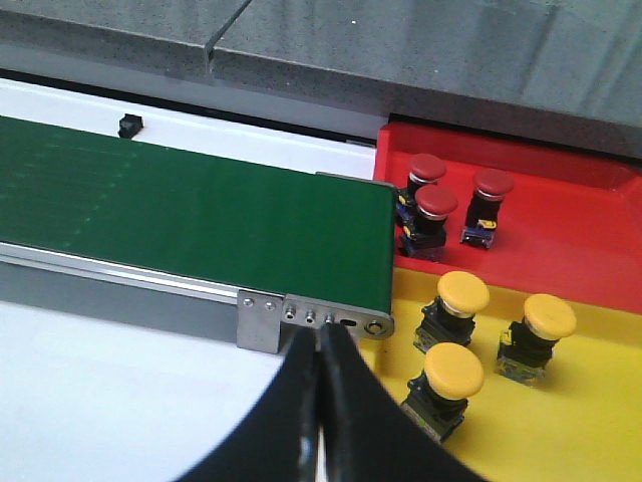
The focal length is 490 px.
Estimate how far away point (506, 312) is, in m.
0.441
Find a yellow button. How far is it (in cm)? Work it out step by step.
Location: (453, 369)
Opposite edges: (424, 371), (483, 371)
Size in the image = 483 - 424 = 59 px
Actual size ≈ 3.6 cm
Distance = focal length * actual size / size in the image = 490 * 3.6 / 59 = 29.9 cm
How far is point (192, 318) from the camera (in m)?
0.411
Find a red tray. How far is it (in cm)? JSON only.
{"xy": [569, 230], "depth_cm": 54.9}
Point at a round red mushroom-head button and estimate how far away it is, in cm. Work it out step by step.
Location: (494, 181)
Opposite edges: (475, 182), (513, 182)
Size in the image = 513 - 475 = 38 px
Actual size ≈ 3.4 cm
Distance = focal length * actual size / size in the image = 490 * 3.4 / 38 = 43.8 cm
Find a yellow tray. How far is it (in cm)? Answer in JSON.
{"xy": [569, 429], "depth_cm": 37.2}
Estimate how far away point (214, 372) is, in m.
0.377
